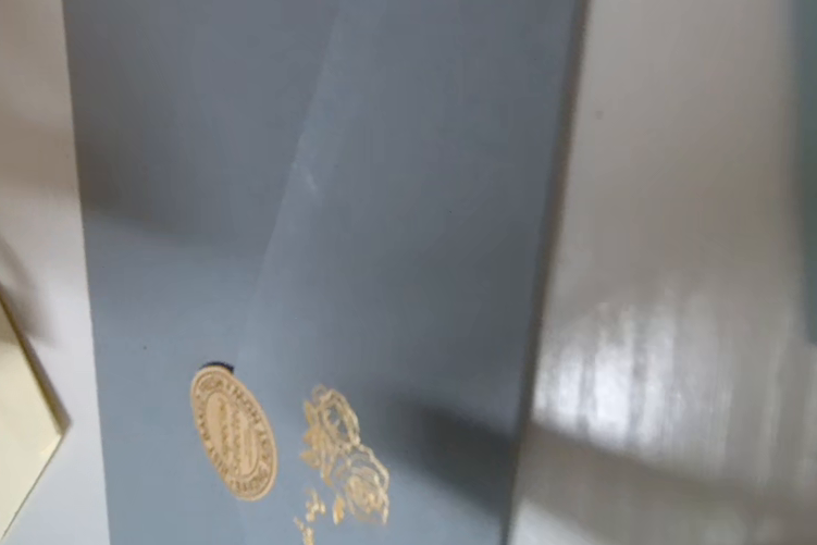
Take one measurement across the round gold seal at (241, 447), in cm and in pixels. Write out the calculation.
True size ≈ 2.5 cm
Endpoints: (202, 368), (265, 494)
Apparent size = sqrt((265 - 202)^2 + (494 - 368)^2) = 141 px
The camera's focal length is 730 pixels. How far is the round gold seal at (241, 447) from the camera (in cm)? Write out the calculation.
Distance from the camera = focal length * true size / apparent size = 730 * 2.5 / 141 = 12.9 cm
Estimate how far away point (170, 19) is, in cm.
11.9
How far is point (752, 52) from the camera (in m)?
0.069
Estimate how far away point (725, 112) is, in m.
0.072
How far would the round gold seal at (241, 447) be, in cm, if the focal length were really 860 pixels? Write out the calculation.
Distance from the camera = focal length * true size / apparent size = 860 * 2.5 / 141 = 15.2 cm
